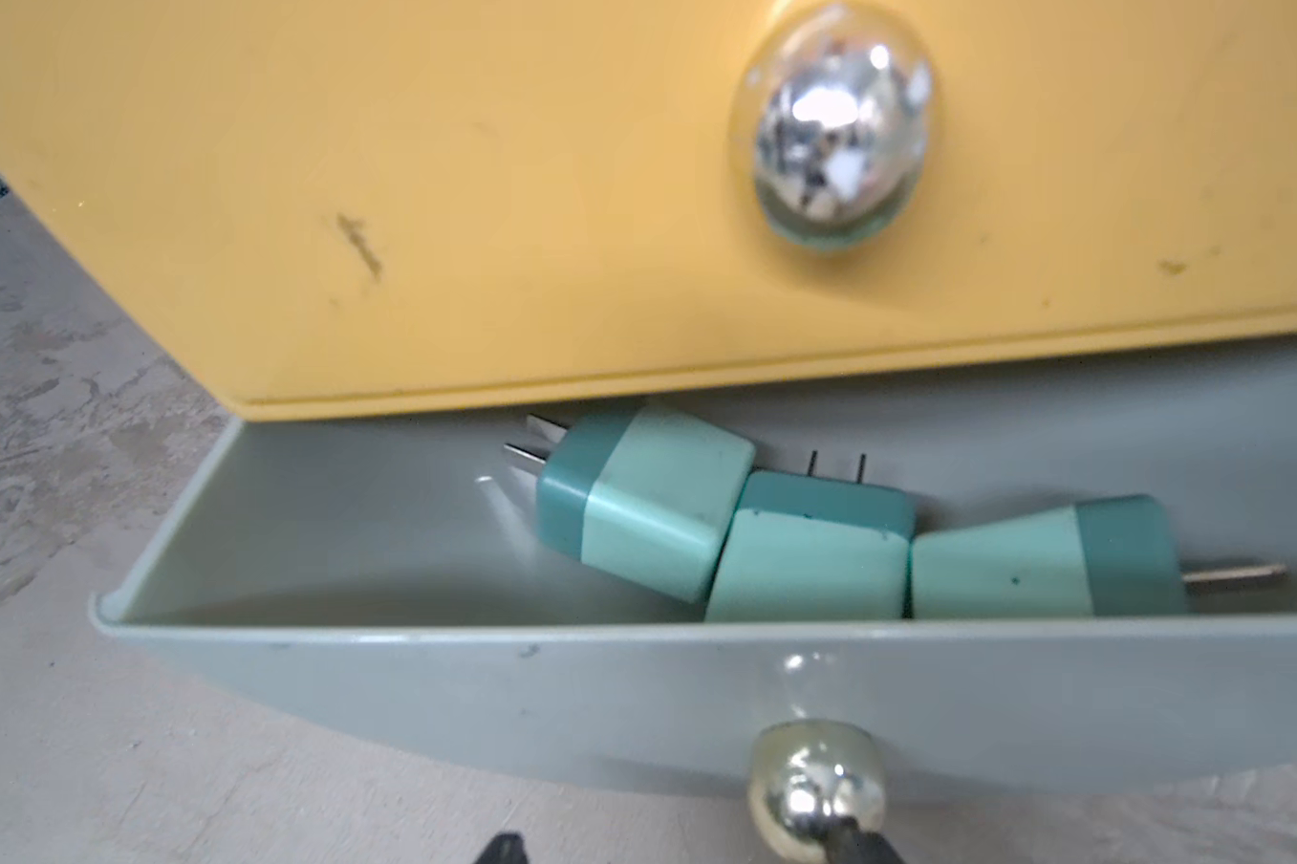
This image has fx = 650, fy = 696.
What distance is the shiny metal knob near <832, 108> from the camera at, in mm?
65 mm

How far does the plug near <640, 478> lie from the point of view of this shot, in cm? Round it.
14 cm

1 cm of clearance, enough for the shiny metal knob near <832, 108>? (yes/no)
no

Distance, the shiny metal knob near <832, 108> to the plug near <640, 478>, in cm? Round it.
8 cm

